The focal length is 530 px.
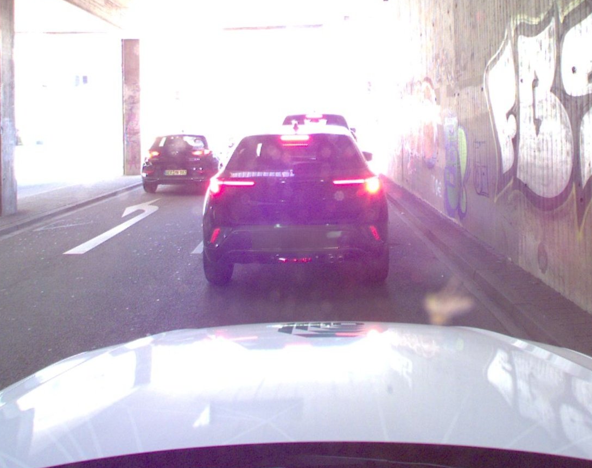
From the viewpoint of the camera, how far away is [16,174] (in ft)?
29.8

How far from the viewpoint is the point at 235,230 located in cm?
481

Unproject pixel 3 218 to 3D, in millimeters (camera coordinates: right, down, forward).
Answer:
(-4591, -310, 8589)

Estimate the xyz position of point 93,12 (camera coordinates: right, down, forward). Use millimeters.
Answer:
(-4720, -5080, 11631)

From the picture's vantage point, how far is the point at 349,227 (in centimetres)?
492

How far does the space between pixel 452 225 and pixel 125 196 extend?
287 inches

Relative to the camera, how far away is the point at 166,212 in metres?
9.48

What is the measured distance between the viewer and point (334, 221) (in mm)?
4924

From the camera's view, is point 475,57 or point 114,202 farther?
point 114,202

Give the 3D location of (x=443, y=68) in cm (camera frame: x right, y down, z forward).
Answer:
(228, -251, 766)

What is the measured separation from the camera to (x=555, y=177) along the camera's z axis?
14.4 feet

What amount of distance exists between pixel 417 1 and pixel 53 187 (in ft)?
33.8

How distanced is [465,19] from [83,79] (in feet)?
168

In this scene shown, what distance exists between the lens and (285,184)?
4687mm

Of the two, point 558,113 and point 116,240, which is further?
point 116,240

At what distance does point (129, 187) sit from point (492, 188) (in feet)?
31.4

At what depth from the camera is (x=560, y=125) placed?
4155 mm

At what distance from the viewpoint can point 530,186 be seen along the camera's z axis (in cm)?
487

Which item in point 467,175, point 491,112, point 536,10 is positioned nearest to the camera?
point 536,10

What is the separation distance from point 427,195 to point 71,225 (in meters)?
5.94

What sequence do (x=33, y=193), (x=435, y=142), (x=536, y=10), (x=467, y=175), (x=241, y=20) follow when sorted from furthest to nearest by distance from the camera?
1. (x=241, y=20)
2. (x=33, y=193)
3. (x=435, y=142)
4. (x=467, y=175)
5. (x=536, y=10)

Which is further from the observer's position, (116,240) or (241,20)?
(241,20)

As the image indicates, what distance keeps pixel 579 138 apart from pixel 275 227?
260 cm
